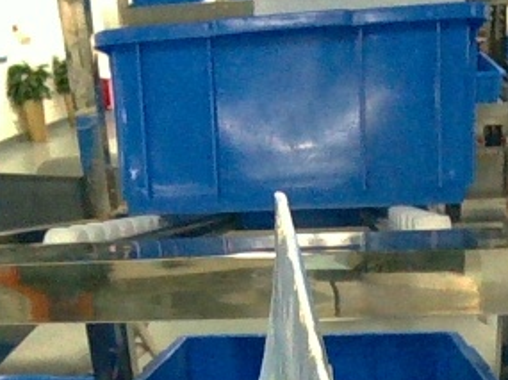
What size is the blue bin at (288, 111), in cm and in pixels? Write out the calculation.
Real size ≈ 32.6 cm
Edge pixels: (117, 120), (473, 102)
Size in pixels = sqrt((473 - 117)^2 + (120 - 102)^2) = 356 px
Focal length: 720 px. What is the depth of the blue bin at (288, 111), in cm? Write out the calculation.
Depth = focal length * real size / size in pixels = 720 * 32.6 / 356 = 65.9 cm
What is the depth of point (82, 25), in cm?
102.5
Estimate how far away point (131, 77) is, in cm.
66.4
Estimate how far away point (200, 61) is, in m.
0.650
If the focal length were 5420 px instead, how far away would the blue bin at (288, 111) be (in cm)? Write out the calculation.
Depth = focal length * real size / size in pixels = 5420 * 32.6 / 356 = 496.3 cm
